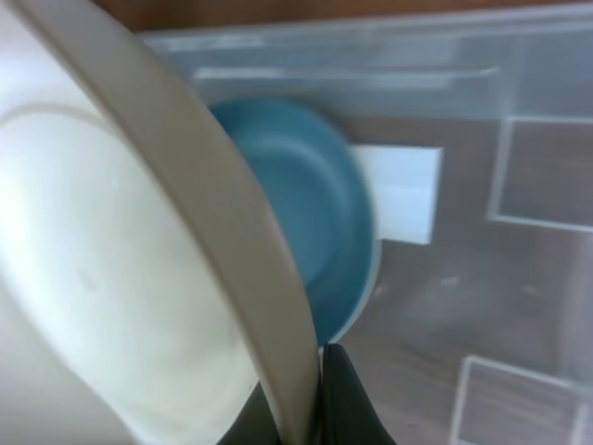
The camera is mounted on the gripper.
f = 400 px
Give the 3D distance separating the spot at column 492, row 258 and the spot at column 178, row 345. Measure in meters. 0.24 meters
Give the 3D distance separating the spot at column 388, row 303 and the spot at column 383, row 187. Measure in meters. 0.09 meters
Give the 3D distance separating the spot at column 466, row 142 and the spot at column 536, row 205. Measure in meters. 0.06 meters
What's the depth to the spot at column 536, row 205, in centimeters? 27 centimeters
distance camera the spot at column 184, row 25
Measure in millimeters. 405 millimeters
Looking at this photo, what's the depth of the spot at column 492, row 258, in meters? 0.28 meters
